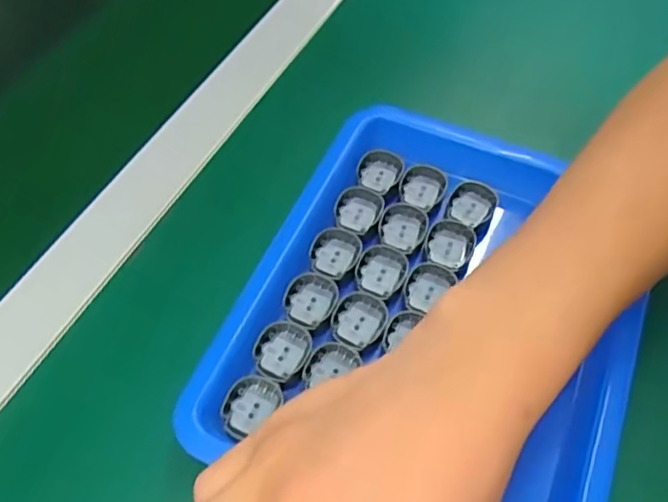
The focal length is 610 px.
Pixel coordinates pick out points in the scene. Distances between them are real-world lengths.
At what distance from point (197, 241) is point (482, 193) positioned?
28.3 centimetres

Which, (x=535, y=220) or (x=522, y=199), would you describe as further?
(x=522, y=199)

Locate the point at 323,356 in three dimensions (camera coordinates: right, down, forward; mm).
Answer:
(-5, 50, 288)

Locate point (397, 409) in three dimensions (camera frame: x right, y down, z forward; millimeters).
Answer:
(20, 51, 198)

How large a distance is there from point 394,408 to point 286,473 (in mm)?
40

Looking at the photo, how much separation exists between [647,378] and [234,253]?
34.6 centimetres

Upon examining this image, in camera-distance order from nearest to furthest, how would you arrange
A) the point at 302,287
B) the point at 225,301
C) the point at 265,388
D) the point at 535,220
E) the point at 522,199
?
1. the point at 535,220
2. the point at 265,388
3. the point at 302,287
4. the point at 522,199
5. the point at 225,301

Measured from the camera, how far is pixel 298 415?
0.703ft

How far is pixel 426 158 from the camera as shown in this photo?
1.158 ft

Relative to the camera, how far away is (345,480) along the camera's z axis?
185 mm

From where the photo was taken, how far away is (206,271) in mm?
543

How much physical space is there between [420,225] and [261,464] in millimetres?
168

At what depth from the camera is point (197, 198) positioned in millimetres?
530

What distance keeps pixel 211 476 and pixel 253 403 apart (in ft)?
0.181

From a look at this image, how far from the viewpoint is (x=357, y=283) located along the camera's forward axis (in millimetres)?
308

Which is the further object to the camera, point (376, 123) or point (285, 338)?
point (376, 123)

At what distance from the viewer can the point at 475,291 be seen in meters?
0.219

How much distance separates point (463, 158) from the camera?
13.51 inches

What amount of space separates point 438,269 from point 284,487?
155 mm

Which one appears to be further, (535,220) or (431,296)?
(431,296)

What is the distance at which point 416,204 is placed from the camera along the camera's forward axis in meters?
0.337

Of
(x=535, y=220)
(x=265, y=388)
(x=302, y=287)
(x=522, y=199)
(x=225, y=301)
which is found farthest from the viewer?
(x=225, y=301)

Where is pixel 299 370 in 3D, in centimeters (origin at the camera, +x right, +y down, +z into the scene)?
(-1.6, 5.5, 28.3)
